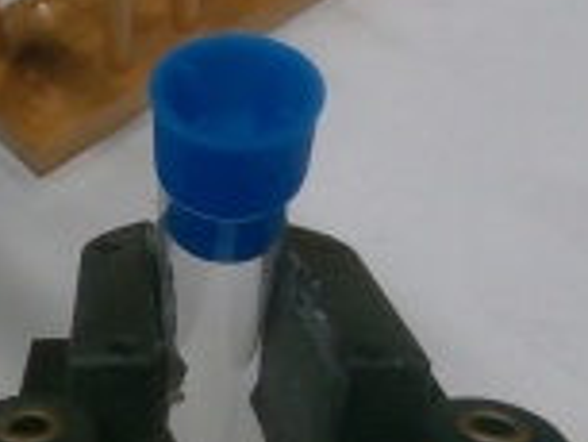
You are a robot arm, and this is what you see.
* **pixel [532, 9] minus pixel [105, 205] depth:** 3.2 inches
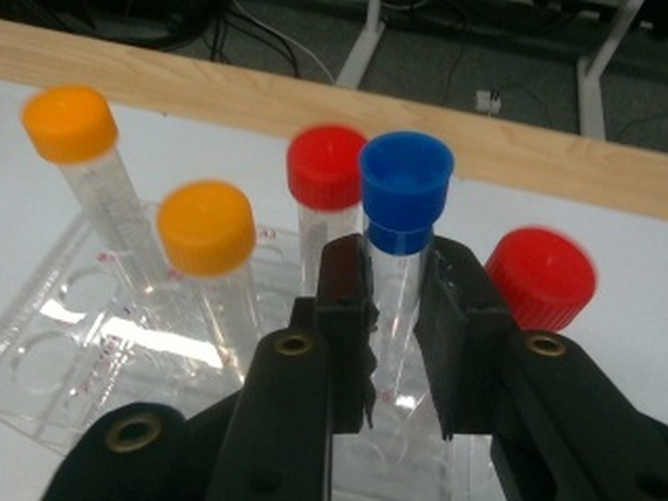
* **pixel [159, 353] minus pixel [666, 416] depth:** -2.5 inches
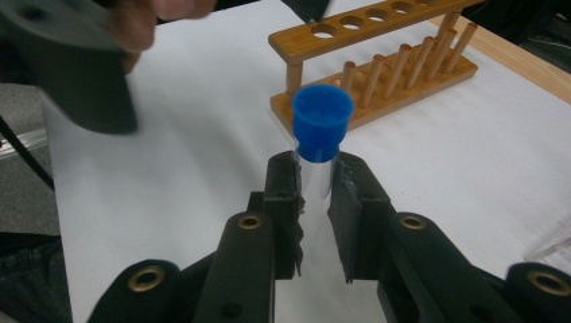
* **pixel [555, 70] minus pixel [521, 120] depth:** 3.4 inches
